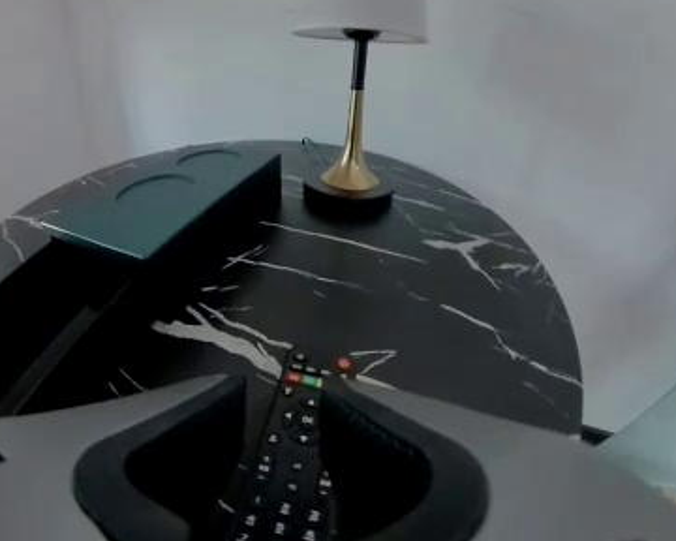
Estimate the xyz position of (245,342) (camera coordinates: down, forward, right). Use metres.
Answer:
(0.053, 0.196, -0.066)

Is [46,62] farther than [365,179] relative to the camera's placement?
Yes

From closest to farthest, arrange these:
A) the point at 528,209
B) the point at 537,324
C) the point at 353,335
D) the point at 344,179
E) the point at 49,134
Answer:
the point at 353,335
the point at 537,324
the point at 344,179
the point at 528,209
the point at 49,134

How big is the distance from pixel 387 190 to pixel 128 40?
3.336 ft

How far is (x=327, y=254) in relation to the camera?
0.940 ft

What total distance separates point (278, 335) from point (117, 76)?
3.888ft

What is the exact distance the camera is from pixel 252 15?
1.544ft

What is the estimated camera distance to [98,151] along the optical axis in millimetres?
1014

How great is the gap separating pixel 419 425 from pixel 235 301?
18.4 cm

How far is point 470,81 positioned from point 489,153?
0.13 metres

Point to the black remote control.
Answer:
(280, 487)

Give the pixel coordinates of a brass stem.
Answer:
(353, 130)

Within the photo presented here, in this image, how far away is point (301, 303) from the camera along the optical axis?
0.23 m

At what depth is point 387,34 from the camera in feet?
0.79

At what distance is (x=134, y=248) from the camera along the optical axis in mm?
158

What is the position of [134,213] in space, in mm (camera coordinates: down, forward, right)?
(-45, 192, -166)

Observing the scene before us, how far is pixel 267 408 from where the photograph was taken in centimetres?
16.2

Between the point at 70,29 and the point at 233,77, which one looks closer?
the point at 233,77

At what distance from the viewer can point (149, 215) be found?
191mm
